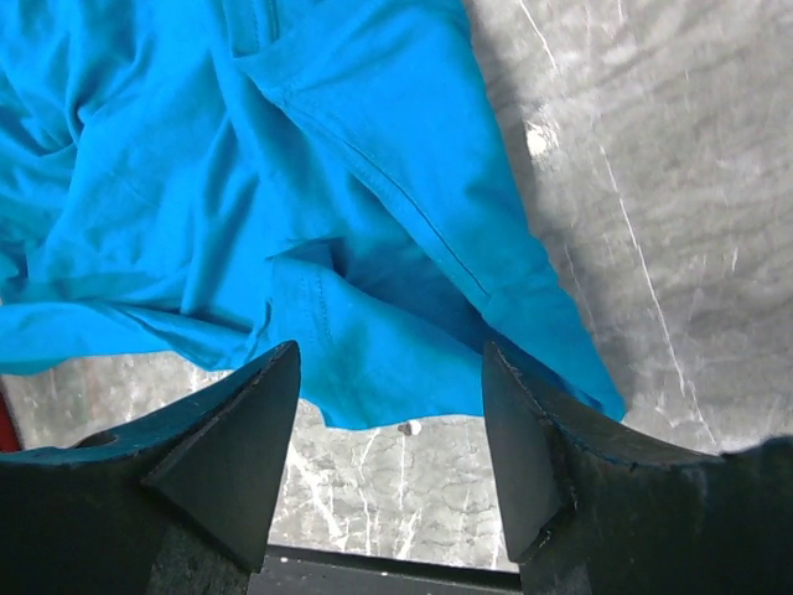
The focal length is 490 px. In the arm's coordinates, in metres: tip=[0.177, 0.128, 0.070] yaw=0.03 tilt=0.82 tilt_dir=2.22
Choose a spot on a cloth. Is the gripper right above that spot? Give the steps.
Cloth: pixel (238, 176)
Spot straight below the gripper: (468, 312)
Offset right in the picture ≈ -0.122 m
Offset up in the picture ≈ 0.053 m
Picture right, in the arm's axes = (cos(yaw), sin(yaw)) = (cos(0.03), sin(0.03)) = (1.000, 0.030)
Picture up, in the arm's axes = (-sin(yaw), cos(yaw)) = (-0.030, 1.000)
Move = offset right × picture right + offset up × picture up = -0.122 × (1.000, 0.030) + 0.053 × (-0.030, 1.000) = (-0.124, 0.049) m
New position = tip + move = (0.177, 0.128) + (-0.124, 0.049) = (0.053, 0.177) m
Distance to move = √((-0.124)² + 0.049²) = 0.133 m
Lined up (within 0.02 m)? 0.133 ≥ 0.02, so no
